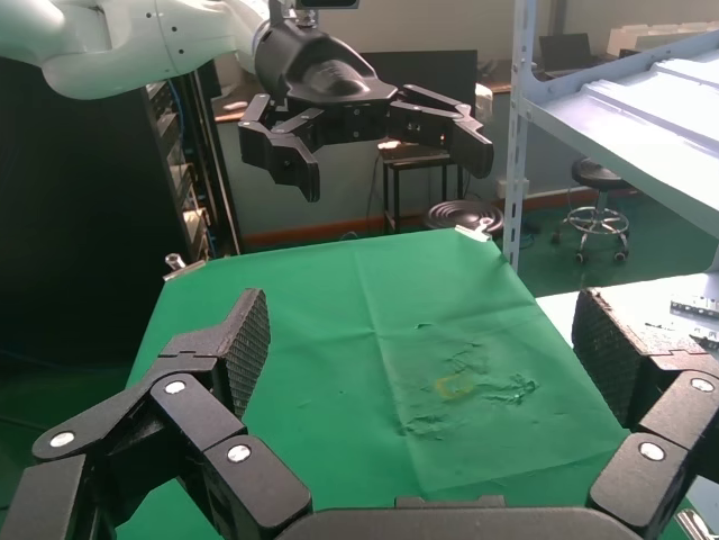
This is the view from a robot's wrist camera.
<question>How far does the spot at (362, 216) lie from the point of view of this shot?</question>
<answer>2647 millimetres</answer>
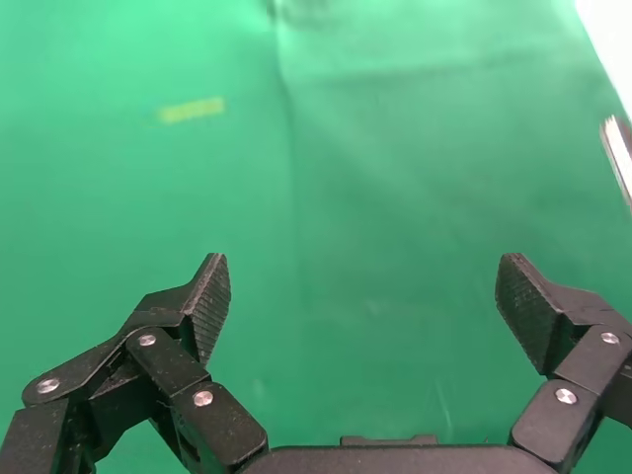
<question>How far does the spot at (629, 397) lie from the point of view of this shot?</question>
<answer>91 millimetres</answer>
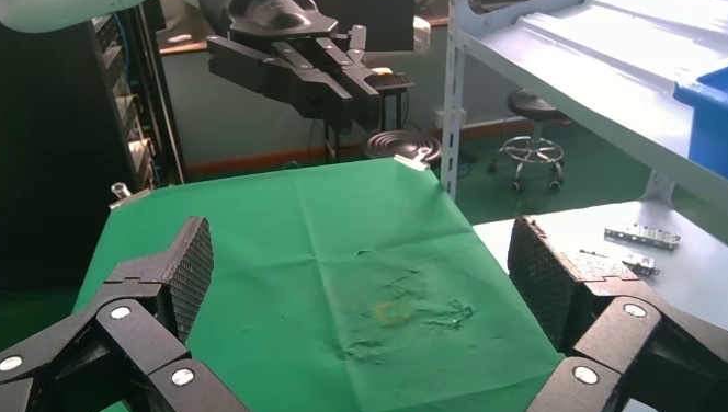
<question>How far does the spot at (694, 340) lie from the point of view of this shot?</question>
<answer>96 millimetres</answer>
